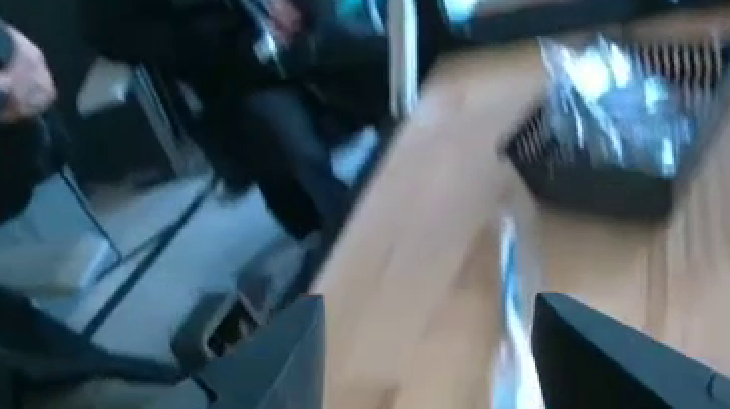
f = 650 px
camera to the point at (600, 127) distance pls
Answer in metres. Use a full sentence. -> From the viewpoint of this photo, the point at (600, 127) is 0.37 metres away.
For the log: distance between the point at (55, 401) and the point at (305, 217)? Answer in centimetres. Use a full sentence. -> Between the point at (55, 401) and the point at (305, 217), the distance is 72 centimetres.
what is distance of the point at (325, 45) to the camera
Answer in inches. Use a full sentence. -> From the viewpoint of this photo, the point at (325, 45) is 31 inches away.
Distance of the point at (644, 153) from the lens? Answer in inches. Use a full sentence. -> The range from the camera to the point at (644, 153) is 14 inches.
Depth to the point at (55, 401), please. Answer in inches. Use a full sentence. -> The point at (55, 401) has a depth from the camera of 28 inches.
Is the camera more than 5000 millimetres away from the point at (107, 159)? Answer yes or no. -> no
